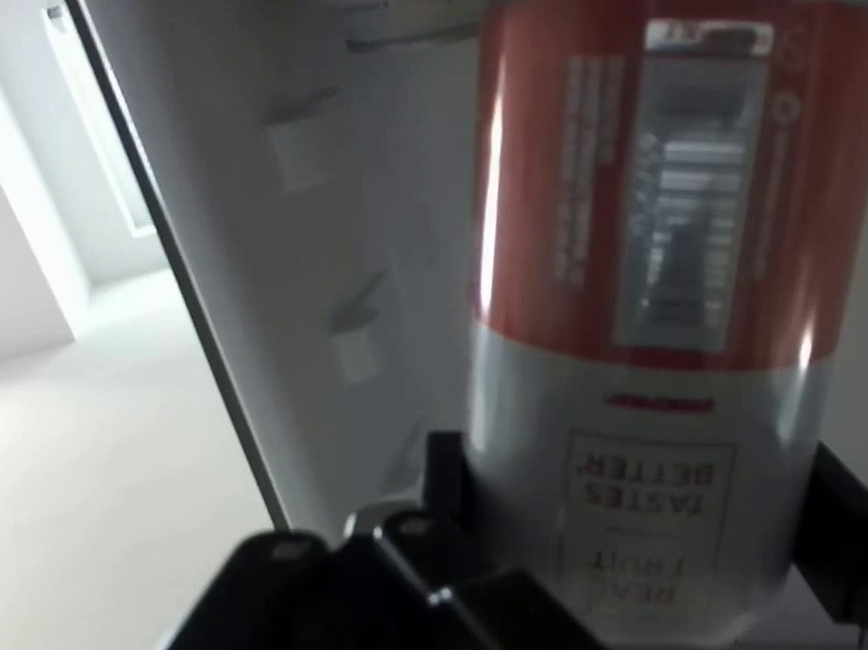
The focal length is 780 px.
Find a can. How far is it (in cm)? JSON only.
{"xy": [680, 113], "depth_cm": 10.6}
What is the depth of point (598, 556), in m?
0.13
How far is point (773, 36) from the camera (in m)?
0.10
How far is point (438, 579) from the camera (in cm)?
10.5
